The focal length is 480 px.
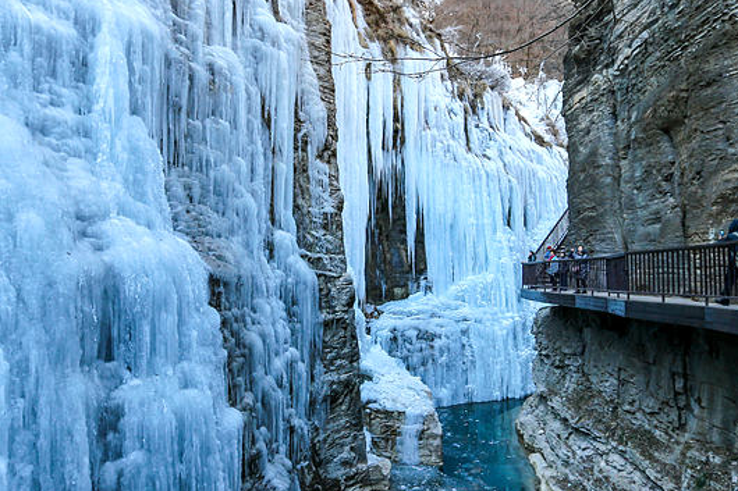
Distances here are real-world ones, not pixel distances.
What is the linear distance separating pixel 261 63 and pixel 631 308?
6.91 metres

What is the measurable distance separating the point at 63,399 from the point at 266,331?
3.37 m

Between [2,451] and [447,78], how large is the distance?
20178 mm

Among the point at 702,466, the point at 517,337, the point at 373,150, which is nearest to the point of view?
the point at 702,466

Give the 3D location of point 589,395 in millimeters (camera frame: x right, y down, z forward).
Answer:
(4466, 3054, 10100)

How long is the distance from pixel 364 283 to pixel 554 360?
22.6ft

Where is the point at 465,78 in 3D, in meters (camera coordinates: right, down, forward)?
(4.32, -7.54, 22.07)

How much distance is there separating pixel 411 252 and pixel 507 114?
10.3 meters

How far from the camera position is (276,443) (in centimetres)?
701

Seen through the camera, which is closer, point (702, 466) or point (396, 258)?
point (702, 466)

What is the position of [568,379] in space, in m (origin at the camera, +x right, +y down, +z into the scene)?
(4.53, 3.04, 11.29)

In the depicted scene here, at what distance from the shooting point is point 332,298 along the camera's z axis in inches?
366

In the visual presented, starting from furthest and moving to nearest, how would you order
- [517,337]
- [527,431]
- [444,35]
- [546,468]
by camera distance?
1. [444,35]
2. [517,337]
3. [527,431]
4. [546,468]

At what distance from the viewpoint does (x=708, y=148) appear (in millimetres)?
7360

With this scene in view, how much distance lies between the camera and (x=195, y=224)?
6.22 m

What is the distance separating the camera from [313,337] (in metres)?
8.68

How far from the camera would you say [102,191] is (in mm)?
4770

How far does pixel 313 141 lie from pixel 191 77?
3526 millimetres

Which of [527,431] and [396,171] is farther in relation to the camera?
[396,171]

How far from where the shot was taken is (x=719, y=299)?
18.1 ft

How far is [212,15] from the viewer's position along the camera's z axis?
280 inches

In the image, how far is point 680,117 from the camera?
806cm

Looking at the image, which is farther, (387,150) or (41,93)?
(387,150)
